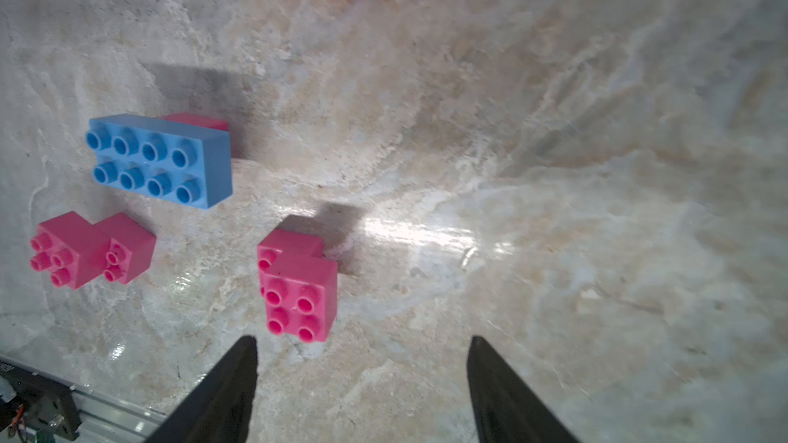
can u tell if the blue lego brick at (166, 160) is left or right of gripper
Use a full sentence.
The blue lego brick at (166, 160) is positioned to the gripper's left.
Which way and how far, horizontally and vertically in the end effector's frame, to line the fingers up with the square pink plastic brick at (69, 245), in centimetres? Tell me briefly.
Shift 17.8 cm left and 2.5 cm down.
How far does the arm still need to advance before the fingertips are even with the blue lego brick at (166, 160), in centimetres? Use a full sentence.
Depth-wise, along the approach, the blue lego brick at (166, 160) lies in front of the fingers by 6.5 cm.
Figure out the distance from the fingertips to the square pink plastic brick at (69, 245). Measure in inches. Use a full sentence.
Measured at the fingertips, my distance to the square pink plastic brick at (69, 245) is 7.7 in.
